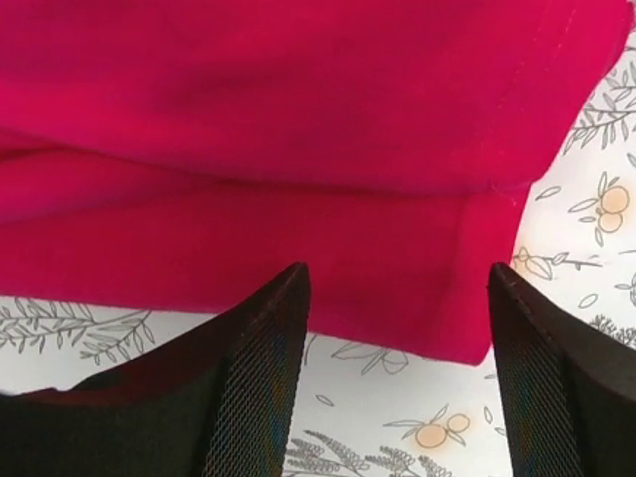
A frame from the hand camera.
fingertip-to-red shirt at x=272, y=109 lateral offset:
2.9 centimeters left.
tool tip to the red shirt at x=272, y=109 along axis:
2.0 centimeters.
